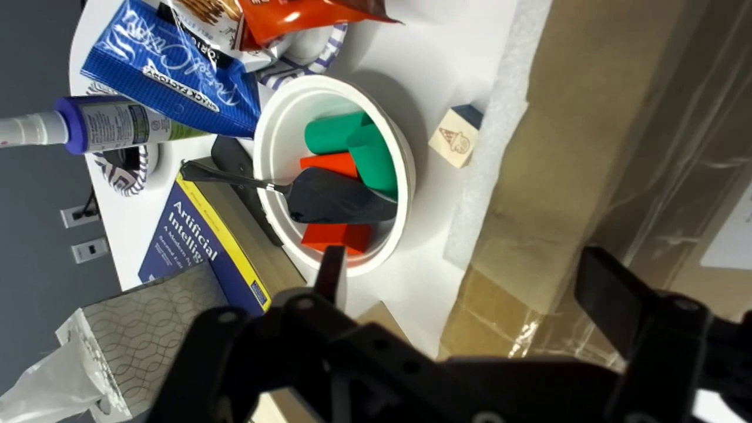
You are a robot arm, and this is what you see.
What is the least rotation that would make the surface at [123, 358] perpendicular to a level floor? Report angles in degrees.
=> Approximately 4°.
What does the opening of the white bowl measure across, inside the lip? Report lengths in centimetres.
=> Approximately 14.3 centimetres.
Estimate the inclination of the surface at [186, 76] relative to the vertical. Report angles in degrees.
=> Approximately 37°.
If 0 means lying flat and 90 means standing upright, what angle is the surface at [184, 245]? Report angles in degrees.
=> Approximately 1°.
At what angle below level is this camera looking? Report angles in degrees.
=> Approximately 50°.
